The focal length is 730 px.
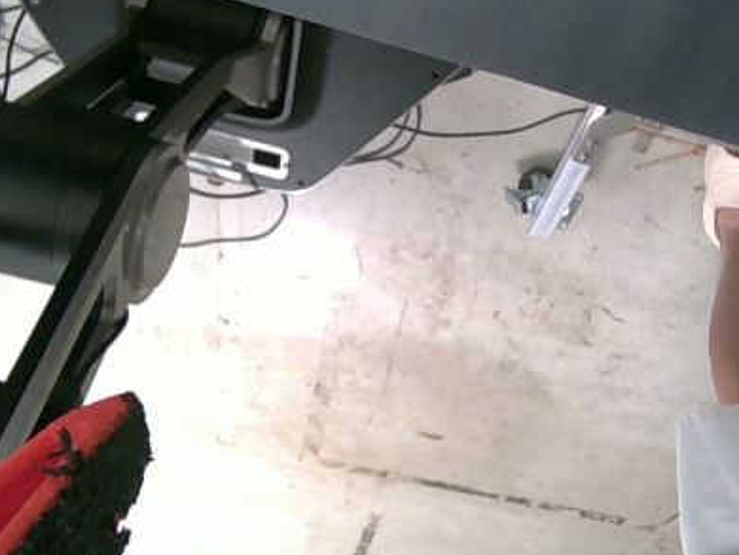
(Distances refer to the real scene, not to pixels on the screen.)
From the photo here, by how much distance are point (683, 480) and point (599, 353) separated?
0.82 meters

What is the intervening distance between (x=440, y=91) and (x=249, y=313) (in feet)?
2.51

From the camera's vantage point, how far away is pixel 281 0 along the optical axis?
21.4 cm

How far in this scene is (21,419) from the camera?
1.357ft

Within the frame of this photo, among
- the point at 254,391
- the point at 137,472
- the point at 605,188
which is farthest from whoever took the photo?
the point at 254,391

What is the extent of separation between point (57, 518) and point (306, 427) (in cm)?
204.3

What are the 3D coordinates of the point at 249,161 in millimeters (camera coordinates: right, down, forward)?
(-150, -146, 932)

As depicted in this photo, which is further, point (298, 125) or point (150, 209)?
point (298, 125)

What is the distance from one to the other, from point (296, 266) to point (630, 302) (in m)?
0.71

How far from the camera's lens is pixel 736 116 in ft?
0.70

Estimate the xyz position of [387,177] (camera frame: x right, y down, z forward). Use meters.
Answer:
(0.035, -0.188, 1.361)

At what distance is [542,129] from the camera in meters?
1.23

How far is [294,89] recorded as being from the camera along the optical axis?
2.794 ft

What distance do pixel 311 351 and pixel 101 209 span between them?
134.4cm

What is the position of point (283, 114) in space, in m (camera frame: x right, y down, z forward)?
(-0.101, -0.193, 0.869)

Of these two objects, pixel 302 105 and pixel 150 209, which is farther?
pixel 302 105

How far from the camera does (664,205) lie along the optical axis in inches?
51.28

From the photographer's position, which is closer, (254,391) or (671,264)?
(671,264)

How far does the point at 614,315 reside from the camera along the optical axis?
1548 mm

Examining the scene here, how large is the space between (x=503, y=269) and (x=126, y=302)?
1.07 metres

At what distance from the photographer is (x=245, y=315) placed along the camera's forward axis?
5.717 ft

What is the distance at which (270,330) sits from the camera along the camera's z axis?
176.8 cm

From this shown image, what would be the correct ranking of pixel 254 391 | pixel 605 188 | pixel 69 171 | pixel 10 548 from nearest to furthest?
1. pixel 10 548
2. pixel 69 171
3. pixel 605 188
4. pixel 254 391
